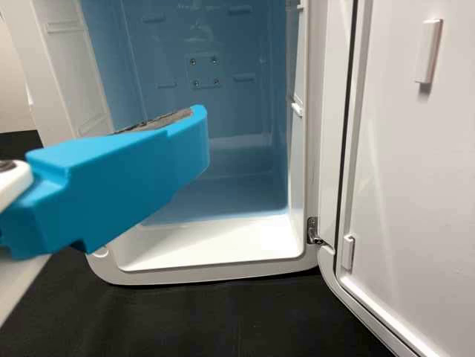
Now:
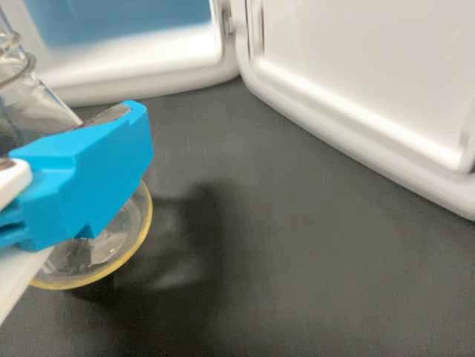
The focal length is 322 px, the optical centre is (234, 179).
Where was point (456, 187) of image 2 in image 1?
out of view
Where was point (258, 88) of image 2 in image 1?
[342, 298]
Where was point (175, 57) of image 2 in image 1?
[256, 246]
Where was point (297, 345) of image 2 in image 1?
out of view
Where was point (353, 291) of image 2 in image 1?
out of view
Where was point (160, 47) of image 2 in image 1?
[241, 230]
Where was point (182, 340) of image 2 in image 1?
out of view
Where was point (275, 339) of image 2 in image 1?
out of view
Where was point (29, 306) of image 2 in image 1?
out of view
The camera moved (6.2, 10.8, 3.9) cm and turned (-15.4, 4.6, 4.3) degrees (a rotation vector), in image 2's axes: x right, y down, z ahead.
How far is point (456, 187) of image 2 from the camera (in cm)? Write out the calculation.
Match in image 1: out of view, so can't triangulate
Depth by eye ~ 19.0 cm
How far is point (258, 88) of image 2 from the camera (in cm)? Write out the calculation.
Match in image 1: (342, 298)
Lens distortion: small
Corrected for the turn = (342, 298) rotated by (15.4, -4.6, -4.3) degrees = (314, 198)
Shift in y = 198 - 88 = 110 px
Pixels from centre = 198 - 179 = 19 px
Depth = (focal length * move down - pixels from centre * move ahead) / shift = (322 * 10.8 - 19 * 3.9) / 110 = (3477.6 - 74.1) / 110 = 3403.5 / 110 = 30.9 cm
